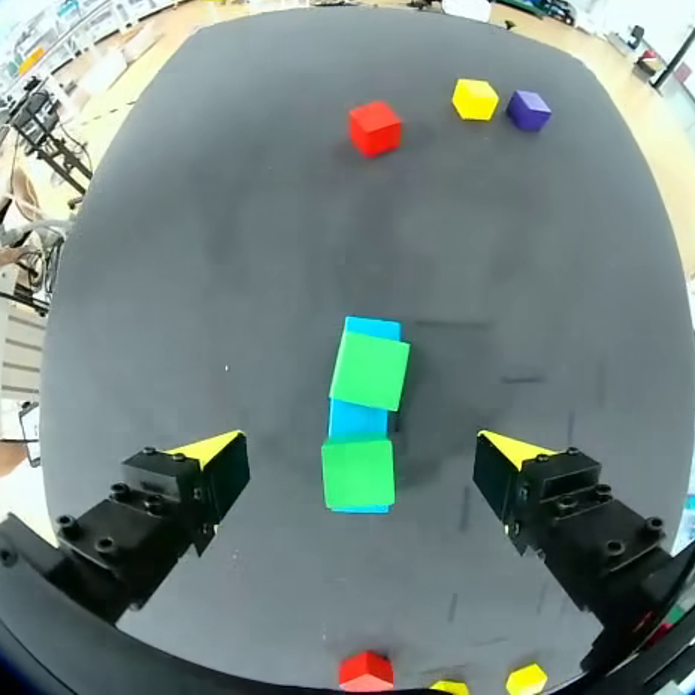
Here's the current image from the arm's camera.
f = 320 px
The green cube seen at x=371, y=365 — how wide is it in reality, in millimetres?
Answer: Just about 29 millimetres.
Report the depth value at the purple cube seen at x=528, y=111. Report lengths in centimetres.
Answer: The depth is 22.0 centimetres.
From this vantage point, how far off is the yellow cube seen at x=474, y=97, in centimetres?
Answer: I'd estimate 21.5 centimetres.
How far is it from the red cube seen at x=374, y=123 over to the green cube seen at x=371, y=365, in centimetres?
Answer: That's roughly 17.7 centimetres.
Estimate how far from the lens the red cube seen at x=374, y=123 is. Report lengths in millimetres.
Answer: 197 millimetres, roughly.
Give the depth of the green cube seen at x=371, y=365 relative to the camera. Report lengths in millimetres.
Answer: Its depth is about 134 millimetres.
